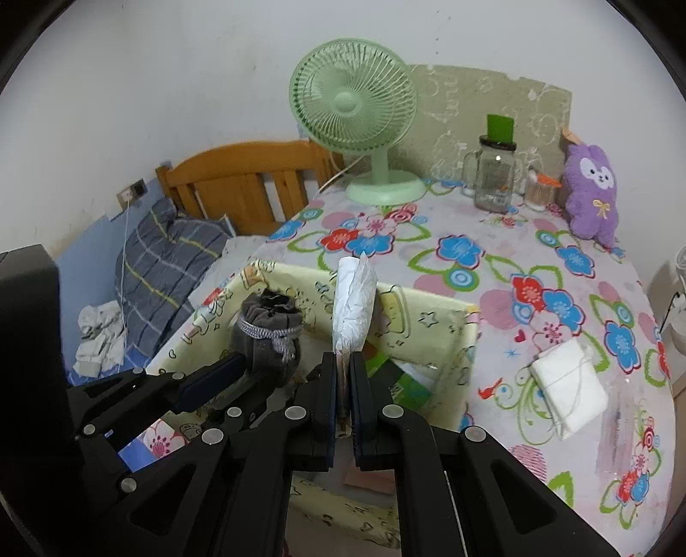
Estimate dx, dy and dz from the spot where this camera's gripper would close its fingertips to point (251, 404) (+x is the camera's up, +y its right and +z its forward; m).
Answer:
(-0.020, -0.047, -0.007)

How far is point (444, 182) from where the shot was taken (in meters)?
0.539

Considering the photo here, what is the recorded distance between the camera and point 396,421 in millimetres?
73

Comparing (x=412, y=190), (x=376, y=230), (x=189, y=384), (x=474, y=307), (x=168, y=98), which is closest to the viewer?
(x=189, y=384)

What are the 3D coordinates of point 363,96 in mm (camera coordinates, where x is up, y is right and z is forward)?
(294, 34, 312)

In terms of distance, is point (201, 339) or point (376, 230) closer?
point (201, 339)

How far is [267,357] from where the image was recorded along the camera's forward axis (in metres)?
0.149

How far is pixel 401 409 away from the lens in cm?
7.9

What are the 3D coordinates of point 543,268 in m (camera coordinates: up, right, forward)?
(0.038, 0.298, 0.303)

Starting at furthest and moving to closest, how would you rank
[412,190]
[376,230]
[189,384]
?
[412,190] > [376,230] > [189,384]

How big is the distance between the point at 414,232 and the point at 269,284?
0.265 metres

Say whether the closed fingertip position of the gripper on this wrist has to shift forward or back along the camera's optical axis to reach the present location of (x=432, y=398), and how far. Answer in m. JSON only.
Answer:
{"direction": "forward", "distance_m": 0.032}

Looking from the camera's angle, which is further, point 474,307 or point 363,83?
point 363,83

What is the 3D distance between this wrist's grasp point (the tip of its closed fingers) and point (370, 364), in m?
0.070

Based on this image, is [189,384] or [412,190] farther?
[412,190]

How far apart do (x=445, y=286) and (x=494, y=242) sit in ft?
0.469

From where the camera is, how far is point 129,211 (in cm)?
87.7

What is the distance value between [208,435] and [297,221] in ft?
1.516

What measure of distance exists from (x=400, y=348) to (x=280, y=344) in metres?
0.105

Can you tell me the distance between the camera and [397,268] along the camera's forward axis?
347mm

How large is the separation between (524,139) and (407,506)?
0.641 meters

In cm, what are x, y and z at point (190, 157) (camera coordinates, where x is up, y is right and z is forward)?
(55.7, -61.3, 84.3)

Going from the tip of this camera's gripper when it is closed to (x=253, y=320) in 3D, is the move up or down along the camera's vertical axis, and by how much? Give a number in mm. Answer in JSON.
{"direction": "up", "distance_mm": 20}

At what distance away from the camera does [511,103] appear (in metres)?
0.353

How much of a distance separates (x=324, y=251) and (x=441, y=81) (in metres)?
0.453

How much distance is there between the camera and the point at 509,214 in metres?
0.418

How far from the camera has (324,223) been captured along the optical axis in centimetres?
46.5
